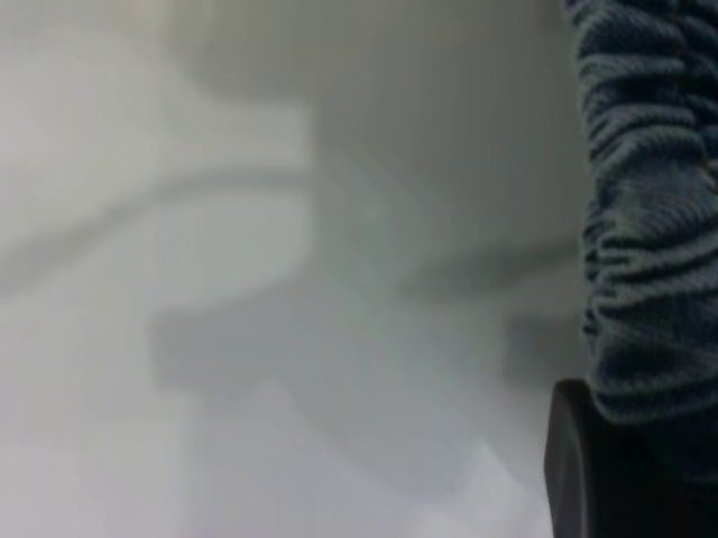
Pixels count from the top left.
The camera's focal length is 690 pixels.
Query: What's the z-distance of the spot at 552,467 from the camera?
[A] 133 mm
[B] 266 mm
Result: A
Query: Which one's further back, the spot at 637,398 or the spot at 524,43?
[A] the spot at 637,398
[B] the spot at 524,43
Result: B
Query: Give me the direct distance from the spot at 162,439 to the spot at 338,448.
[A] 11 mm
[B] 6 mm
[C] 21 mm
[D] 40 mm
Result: D
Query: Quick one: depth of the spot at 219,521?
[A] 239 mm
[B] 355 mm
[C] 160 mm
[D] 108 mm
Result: C
